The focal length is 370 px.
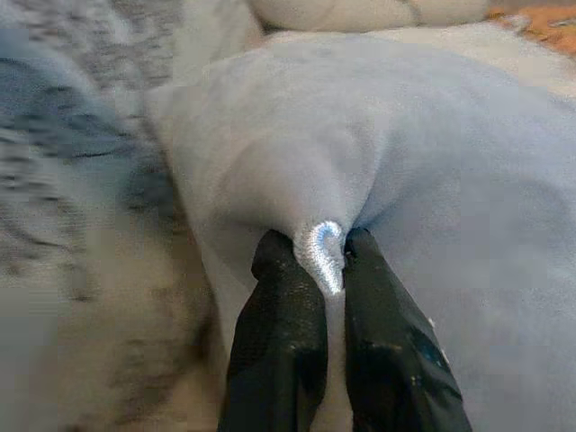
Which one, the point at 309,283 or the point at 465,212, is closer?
the point at 309,283

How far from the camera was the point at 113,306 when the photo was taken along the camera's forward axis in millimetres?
180

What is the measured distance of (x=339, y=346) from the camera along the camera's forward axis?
2.67 inches

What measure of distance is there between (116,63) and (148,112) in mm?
38

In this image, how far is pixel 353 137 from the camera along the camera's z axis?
96mm

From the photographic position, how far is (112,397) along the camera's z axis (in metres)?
0.177

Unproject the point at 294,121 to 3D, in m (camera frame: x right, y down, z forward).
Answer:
(0.001, -0.027, 0.106)

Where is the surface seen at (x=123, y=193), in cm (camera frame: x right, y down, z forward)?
(-9.2, -1.3, 20.2)

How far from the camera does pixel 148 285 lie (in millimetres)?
206

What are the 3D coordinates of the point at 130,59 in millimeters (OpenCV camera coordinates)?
(-111, -109, 254)

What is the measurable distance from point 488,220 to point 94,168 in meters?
0.174

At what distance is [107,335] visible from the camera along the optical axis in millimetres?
174

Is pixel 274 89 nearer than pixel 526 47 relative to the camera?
Yes

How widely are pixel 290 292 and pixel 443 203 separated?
0.072 metres

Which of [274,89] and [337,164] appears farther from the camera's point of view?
[274,89]

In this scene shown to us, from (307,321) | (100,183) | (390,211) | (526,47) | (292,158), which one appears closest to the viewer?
(307,321)

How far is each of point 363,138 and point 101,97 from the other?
0.171 metres

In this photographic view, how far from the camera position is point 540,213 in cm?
11.9

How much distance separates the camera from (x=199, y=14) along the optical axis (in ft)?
1.498

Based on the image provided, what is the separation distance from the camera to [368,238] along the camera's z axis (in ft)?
0.269

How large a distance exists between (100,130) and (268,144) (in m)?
0.132

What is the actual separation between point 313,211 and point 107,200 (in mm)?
150

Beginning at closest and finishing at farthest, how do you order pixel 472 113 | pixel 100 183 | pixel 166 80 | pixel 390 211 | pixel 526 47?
pixel 390 211 → pixel 472 113 → pixel 100 183 → pixel 166 80 → pixel 526 47
